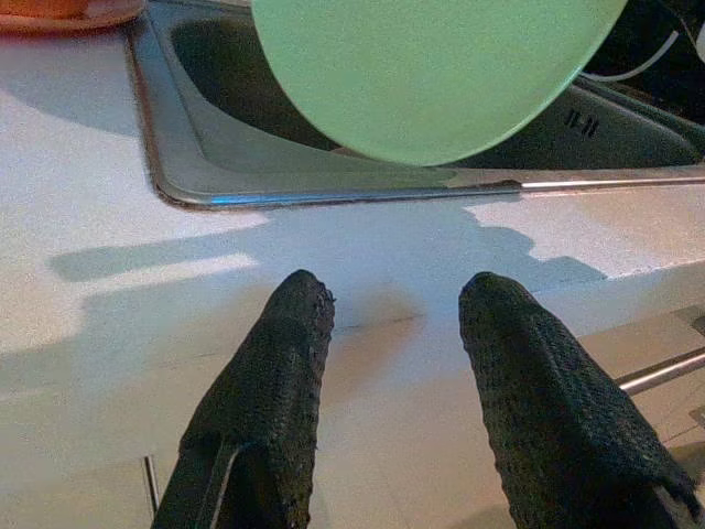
### Could you check which is nearer to the camera, the spot at [137, 203] or the spot at [10, 51]?
(A) the spot at [10, 51]
(B) the spot at [137, 203]
B

### Need the farther of the spot at [661, 205] and the spot at [90, 106] from the camera.
(A) the spot at [661, 205]
(B) the spot at [90, 106]
A

### What's the depth to the spot at [36, 335]?
(A) 5.2 cm
(B) 19.7 cm
(C) 10.1 cm
C

### The spot at [109, 58] closer than 60 cm to the lens?
(A) No
(B) Yes
B

### Is the spot at [457, 137] less than 30 cm from the camera?
(A) No
(B) Yes
B

### Give the 3D distance separating the spot at [137, 203] and the spot at [457, 137].
(A) 6.1 cm
(B) 13.4 cm
B

### Give an estimate of the distance between the spot at [109, 58] and the spot at [90, 106].
(A) 15.6 cm
(B) 8.3 cm
B

